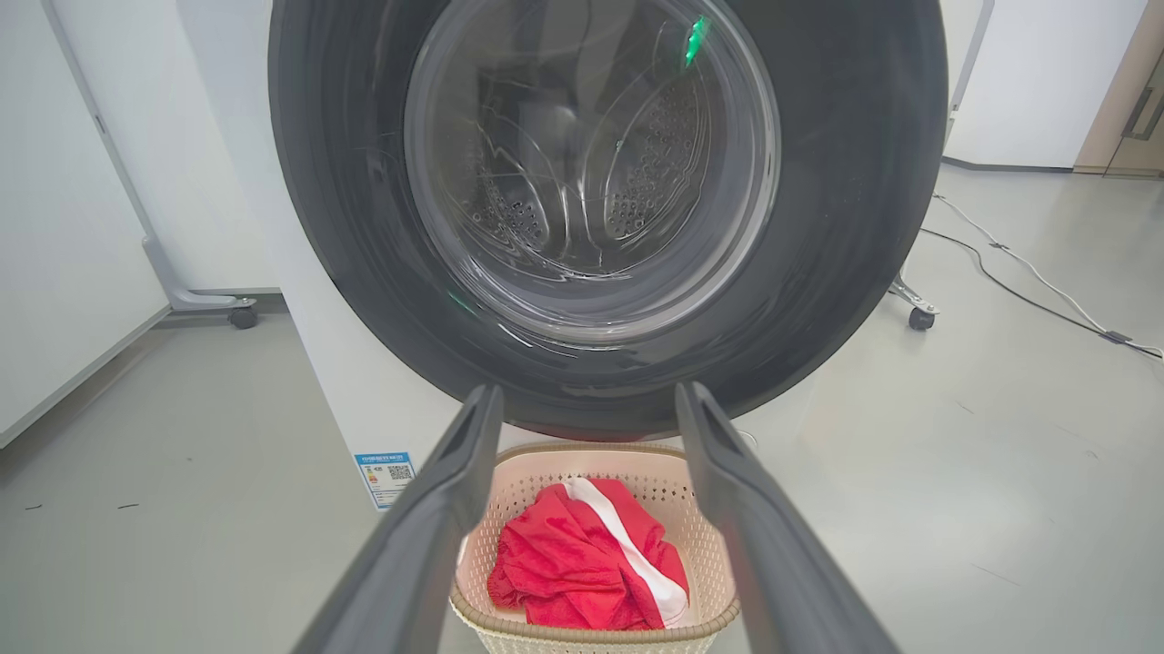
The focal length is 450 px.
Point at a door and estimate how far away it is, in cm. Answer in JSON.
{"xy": [855, 228], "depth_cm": 30.8}
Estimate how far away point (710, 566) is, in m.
0.473
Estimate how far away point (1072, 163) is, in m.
2.509
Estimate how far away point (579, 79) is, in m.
0.397
